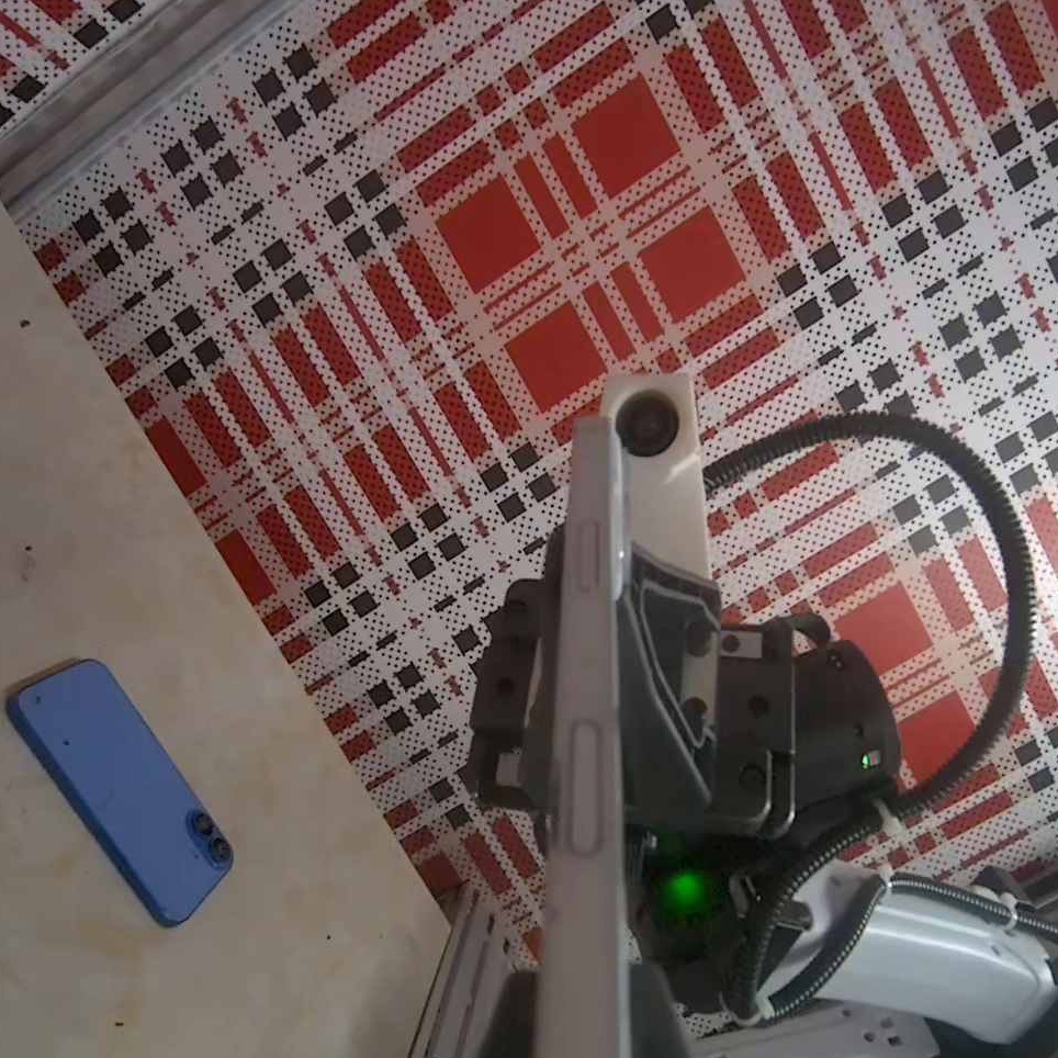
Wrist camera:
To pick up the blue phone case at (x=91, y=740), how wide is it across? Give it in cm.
5.9
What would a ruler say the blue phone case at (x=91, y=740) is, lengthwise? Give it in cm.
14.5
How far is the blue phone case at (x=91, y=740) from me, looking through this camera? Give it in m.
0.412
